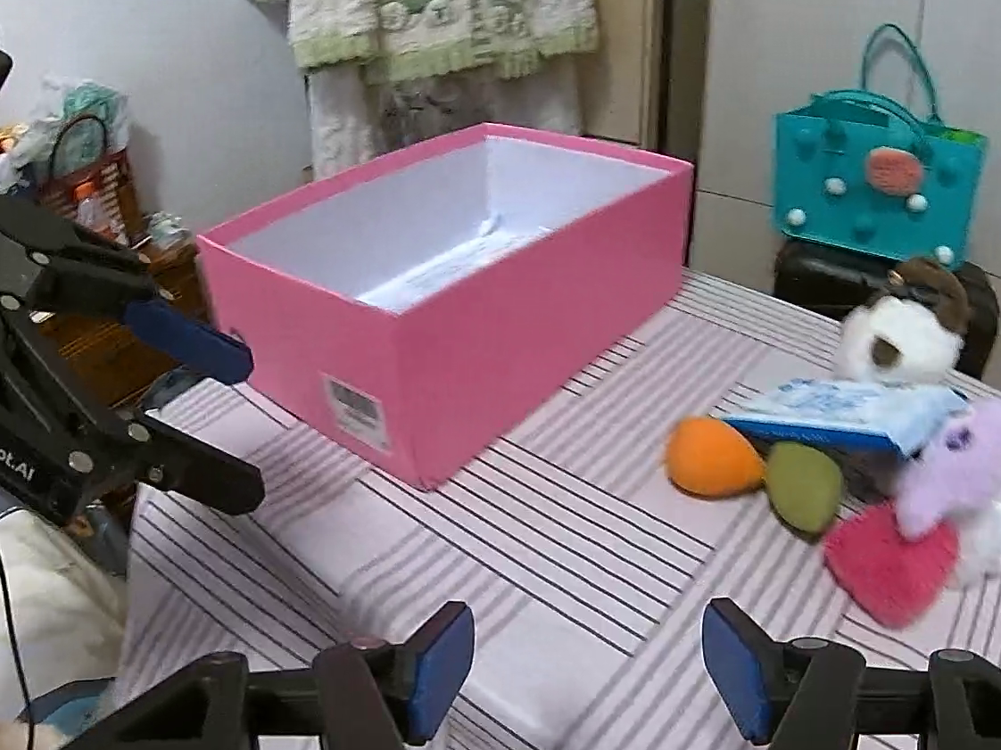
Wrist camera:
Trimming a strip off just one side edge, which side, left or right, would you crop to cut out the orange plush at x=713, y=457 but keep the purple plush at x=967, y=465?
left
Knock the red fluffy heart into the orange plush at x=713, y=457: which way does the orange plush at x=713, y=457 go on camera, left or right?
left
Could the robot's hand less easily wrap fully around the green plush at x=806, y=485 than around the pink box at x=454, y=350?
no
